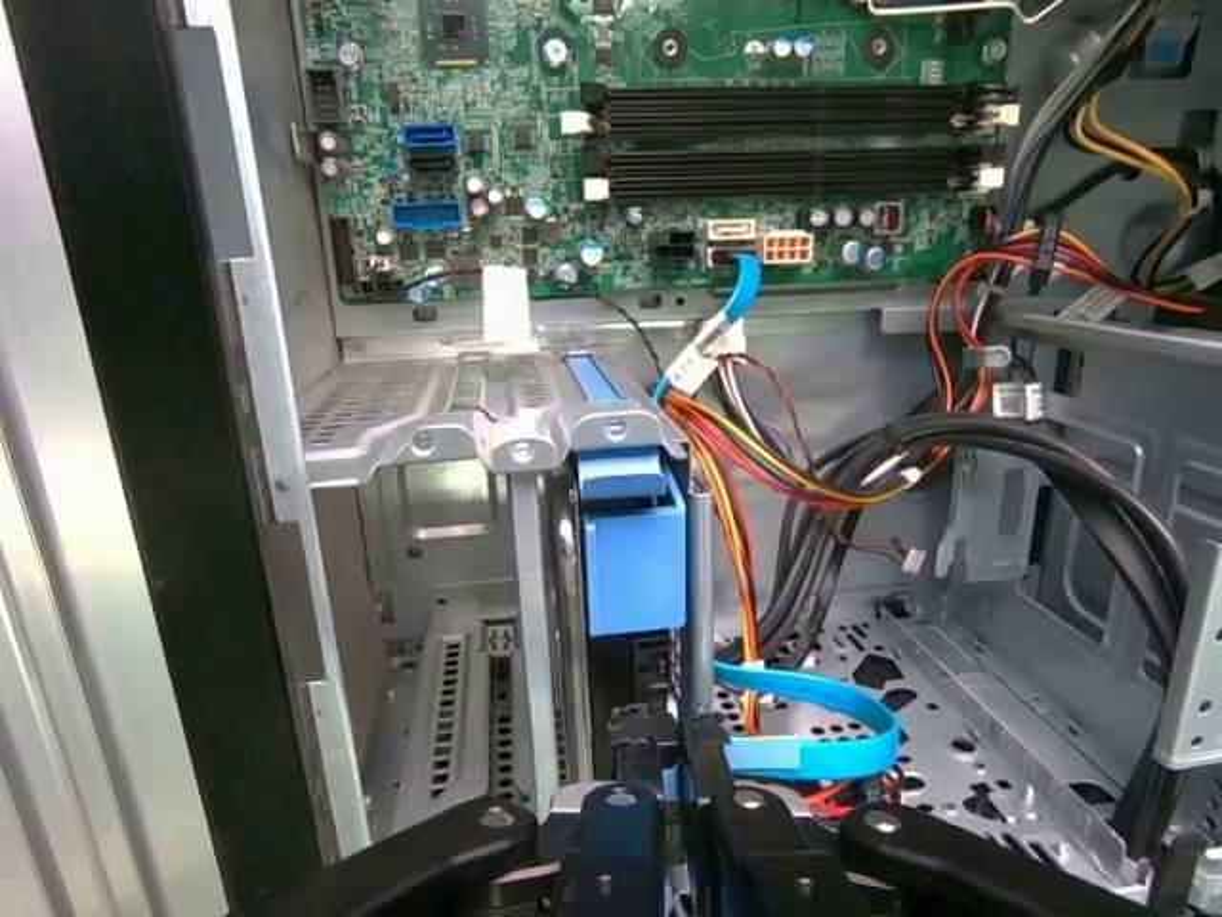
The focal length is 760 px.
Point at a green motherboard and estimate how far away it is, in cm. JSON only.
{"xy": [562, 138], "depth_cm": 26.5}
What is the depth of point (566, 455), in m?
0.149
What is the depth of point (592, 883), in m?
0.089
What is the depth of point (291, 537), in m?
0.135
